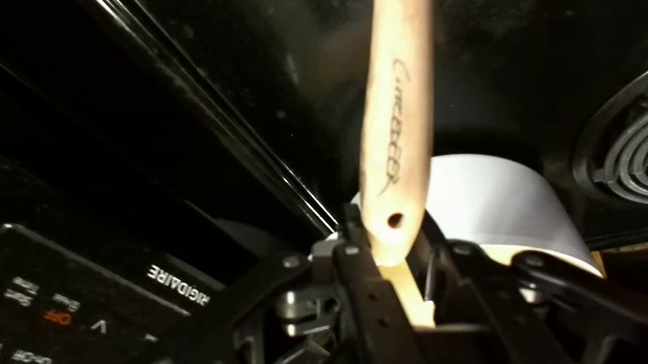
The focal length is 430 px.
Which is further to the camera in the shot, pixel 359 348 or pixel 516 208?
pixel 516 208

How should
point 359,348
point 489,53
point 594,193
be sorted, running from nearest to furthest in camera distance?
point 359,348, point 489,53, point 594,193

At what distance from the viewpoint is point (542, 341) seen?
0.08 metres

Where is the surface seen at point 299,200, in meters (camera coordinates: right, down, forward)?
(-0.027, 0.020, 0.460)

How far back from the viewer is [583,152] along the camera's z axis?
40.6 cm

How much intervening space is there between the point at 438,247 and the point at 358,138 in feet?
0.91

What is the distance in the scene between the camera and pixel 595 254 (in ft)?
1.85

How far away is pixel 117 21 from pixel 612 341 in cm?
32.3

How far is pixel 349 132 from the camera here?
40.0 cm

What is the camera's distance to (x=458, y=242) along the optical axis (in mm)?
135

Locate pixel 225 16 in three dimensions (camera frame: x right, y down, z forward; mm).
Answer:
(-71, -120, 309)

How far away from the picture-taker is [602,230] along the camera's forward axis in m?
0.52

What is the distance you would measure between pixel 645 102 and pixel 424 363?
1.243 feet

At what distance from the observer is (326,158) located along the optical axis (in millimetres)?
428

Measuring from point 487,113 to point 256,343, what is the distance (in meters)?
0.34

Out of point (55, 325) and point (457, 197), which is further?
point (457, 197)

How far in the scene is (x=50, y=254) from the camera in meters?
0.21

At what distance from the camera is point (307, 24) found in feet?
1.03

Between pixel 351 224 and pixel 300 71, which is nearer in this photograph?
pixel 351 224

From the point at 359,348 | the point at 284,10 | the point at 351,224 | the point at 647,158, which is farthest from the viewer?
the point at 647,158

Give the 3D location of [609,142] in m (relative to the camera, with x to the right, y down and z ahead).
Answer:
(0.253, -0.035, 0.389)

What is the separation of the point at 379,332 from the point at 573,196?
0.46 m

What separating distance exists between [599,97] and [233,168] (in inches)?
12.41
